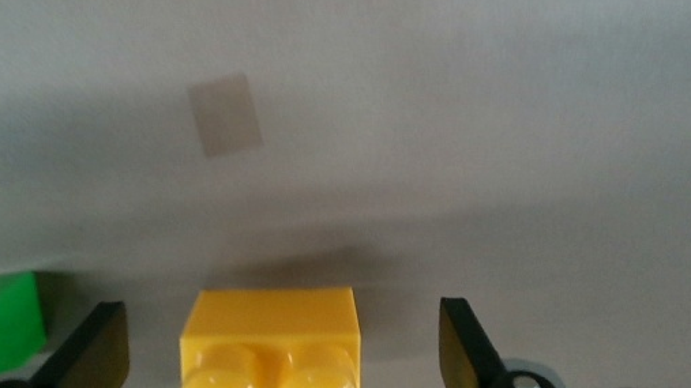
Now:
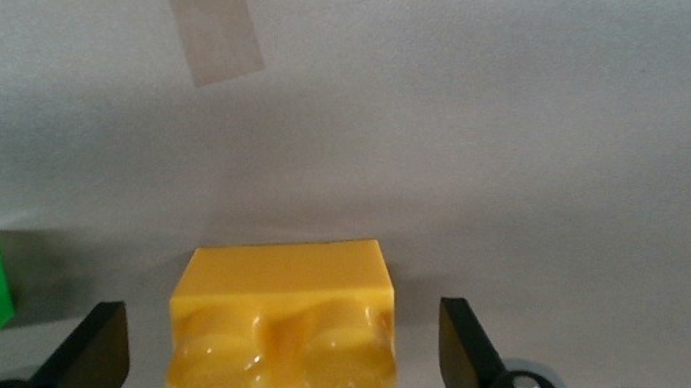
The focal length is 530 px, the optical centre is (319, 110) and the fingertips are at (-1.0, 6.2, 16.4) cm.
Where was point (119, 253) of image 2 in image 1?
[137, 291]
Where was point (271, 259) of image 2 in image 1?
[262, 303]
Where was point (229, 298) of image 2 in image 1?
[227, 339]
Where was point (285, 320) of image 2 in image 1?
[272, 355]
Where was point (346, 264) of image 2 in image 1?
[323, 312]
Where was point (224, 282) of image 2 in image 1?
[223, 324]
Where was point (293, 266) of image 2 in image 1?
[280, 310]
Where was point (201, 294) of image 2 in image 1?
[204, 334]
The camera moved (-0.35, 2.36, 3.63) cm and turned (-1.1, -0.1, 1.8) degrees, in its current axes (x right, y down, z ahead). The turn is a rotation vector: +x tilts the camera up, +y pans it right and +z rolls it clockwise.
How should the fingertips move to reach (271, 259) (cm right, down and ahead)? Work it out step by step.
Same point in image 1: (262, 303)
Lens distortion: small
Corrected for the turn = (262, 303) rotated by (1.1, 0.1, -1.8) degrees = (269, 293)
Shift in y = 293 - 259 = 34 px
Pixels from centre = 293 - 110 = 183 px
Depth = (focal length · move down - pixels from centre · move ahead) / shift = (530 · 2.36 - 183 · 3.63) / 34 = (1250.8 - 664.29) / 34 = 586.51 / 34 = 17.3 cm
Right of the camera = (x - centre x) · depth / focal length = (271 - 319) · 17.3 / 530 = -1.6 cm
Down from the camera = (y - centre y) · depth / focal length = (259 - 110) · 17.3 / 530 = 4.9 cm
Offset = (right, down, depth) - fingertips = (-1.6, 4.9, 17.3) - (-1.0, 6.2, 16.4) = (-0.6, -1.3, 0.9) cm
Would closing now pinch that exact spot? maybe
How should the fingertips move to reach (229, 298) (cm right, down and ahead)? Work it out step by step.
Same point in image 1: (227, 339)
Lens distortion: small
Corrected for the turn = (227, 339) rotated by (1.1, 0.1, -1.8) degrees = (236, 330)
Shift in y = 330 - 298 = 32 px
Pixels from centre = 330 - 110 = 220 px
Depth = (focal length · move down - pixels from centre · move ahead) / shift = (530 · 2.36 - 220 · 3.63) / 32 = (1250.8 - 798.6) / 32 = 452.2 / 32 = 14.1 cm
Right of the camera = (x - centre x) · depth / focal length = (229 - 319) · 14.1 / 530 = -2.4 cm
Down from the camera = (y - centre y) · depth / focal length = (298 - 110) · 14.1 / 530 = 5.0 cm
Offset = (right, down, depth) - fingertips = (-2.4, 5.0, 14.1) - (-1.0, 6.2, 16.4) = (-1.4, -1.2, -2.3) cm
Would closing now pinch that exact spot? maybe
